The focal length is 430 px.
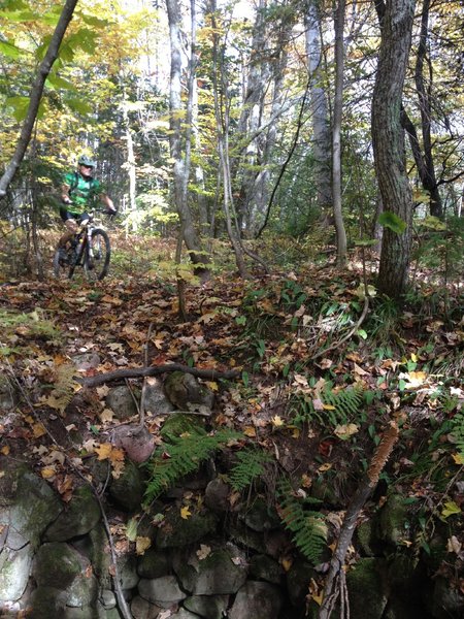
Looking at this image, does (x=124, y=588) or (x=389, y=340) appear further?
(x=389, y=340)

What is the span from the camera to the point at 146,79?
21.0 metres

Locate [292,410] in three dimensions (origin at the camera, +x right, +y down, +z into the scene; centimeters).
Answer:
(60, 101, 428)

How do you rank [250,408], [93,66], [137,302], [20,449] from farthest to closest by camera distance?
[93,66] > [137,302] > [250,408] > [20,449]

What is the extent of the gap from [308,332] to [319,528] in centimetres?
204

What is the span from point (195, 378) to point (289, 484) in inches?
56.8

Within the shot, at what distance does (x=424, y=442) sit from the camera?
152 inches

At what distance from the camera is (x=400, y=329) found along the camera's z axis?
4.69 m

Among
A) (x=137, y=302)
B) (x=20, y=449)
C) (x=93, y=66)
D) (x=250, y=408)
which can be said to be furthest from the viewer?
(x=93, y=66)

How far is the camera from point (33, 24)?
6.00 m

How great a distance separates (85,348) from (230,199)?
342 centimetres

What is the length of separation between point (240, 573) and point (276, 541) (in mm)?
421

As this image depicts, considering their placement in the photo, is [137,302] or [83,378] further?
[137,302]

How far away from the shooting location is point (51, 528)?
3564 millimetres

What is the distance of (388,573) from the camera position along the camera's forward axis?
341 cm

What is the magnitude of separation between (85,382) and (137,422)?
66 cm

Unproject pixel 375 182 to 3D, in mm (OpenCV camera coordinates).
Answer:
(2726, -2413, 8102)

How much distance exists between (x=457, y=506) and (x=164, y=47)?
79.7 feet

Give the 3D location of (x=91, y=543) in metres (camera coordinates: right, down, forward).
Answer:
(-1.23, 2.04, 3.73)

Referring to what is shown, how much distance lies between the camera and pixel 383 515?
3576mm

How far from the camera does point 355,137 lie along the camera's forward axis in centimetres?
790

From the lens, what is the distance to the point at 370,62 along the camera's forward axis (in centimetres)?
679

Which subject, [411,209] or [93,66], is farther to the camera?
[93,66]
